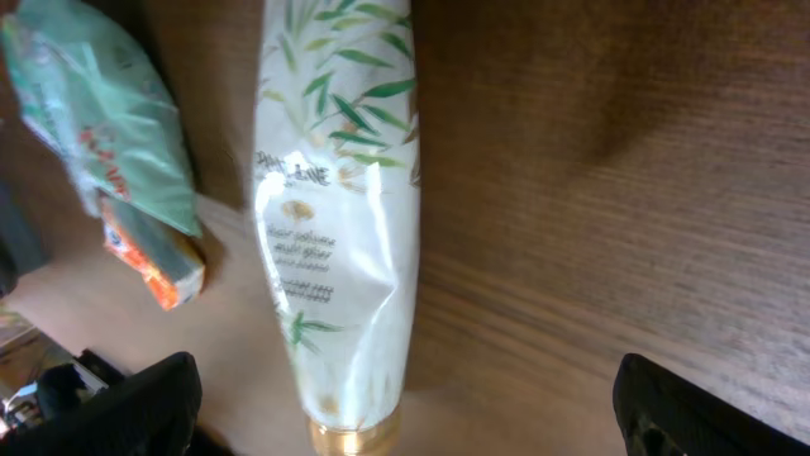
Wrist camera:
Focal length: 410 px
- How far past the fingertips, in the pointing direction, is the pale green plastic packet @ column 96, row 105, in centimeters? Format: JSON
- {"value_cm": 12.0}
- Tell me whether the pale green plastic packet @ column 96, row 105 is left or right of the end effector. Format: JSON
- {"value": "left"}
